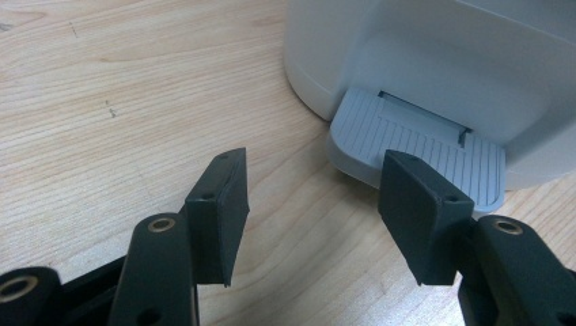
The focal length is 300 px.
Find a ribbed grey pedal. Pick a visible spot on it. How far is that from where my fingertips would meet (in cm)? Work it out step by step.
Where the fingertips would meet: at (314, 168), depth ~ 11.2 cm
Ribbed grey pedal: at (378, 124), depth ~ 11.8 cm
Forward = object depth - fingertip depth = 11.8 - 11.2 = 0.6 cm
Right of the fingertips ~ 2.6 cm
Down from the fingertips ~ -1.8 cm
Straight-line distance = sqrt(forward**2 + right**2 + down**2) = sqrt(0.6**2 + 2.6**2 + (-1.8)**2) = 3.2 cm
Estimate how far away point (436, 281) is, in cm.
7.4
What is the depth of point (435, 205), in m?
0.070
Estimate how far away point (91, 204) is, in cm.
11.5
